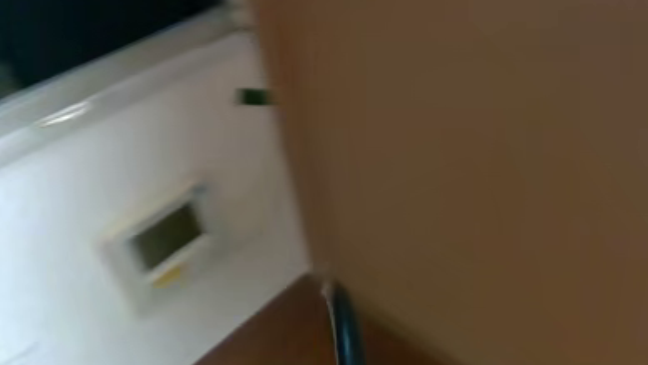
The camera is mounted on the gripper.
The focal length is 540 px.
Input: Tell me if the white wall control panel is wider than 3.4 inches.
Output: Yep
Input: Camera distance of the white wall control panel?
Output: Approximately 23.1 inches
